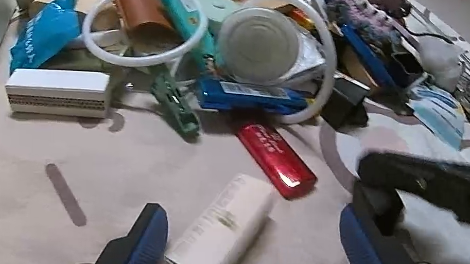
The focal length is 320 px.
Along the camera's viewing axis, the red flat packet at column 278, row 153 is 17 cm out.
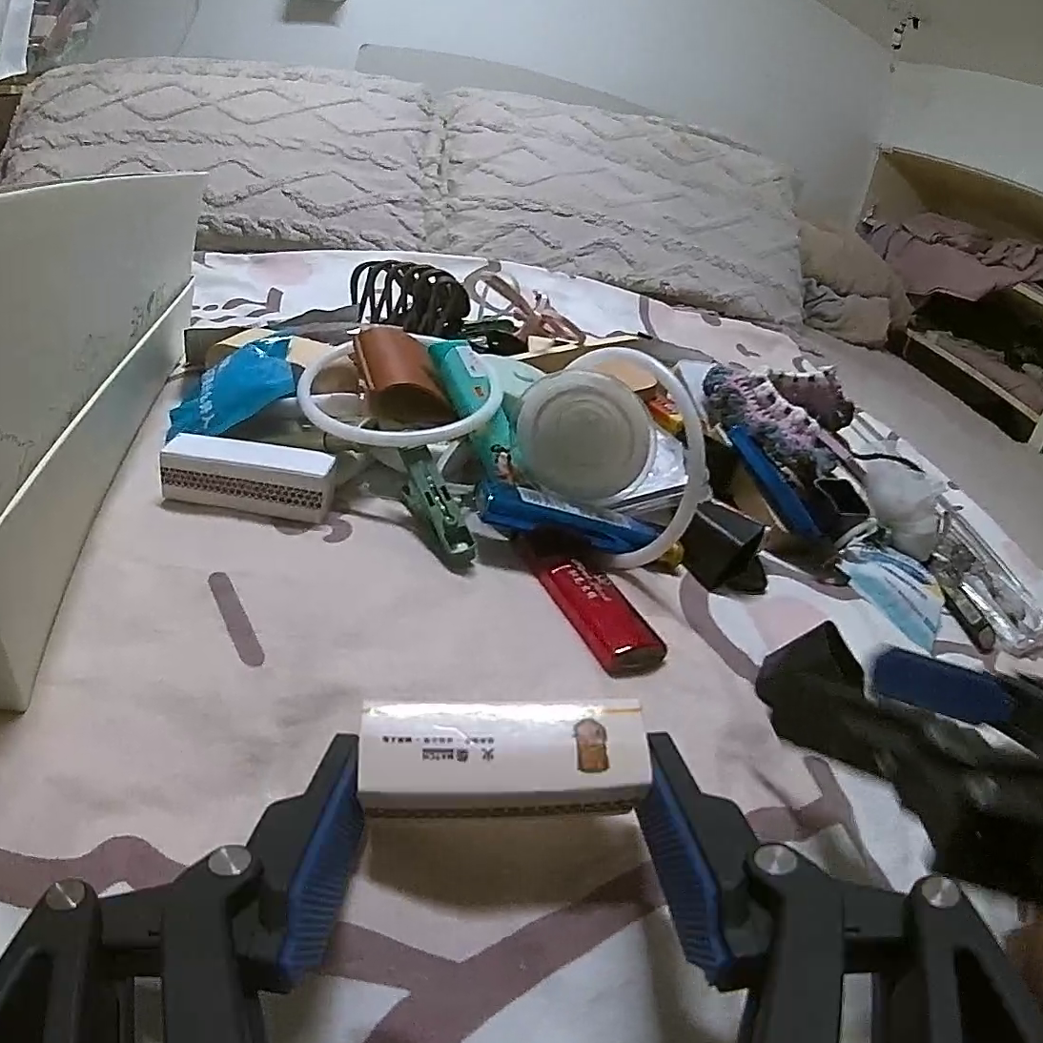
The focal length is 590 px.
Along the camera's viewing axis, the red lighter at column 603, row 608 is 18 cm out.
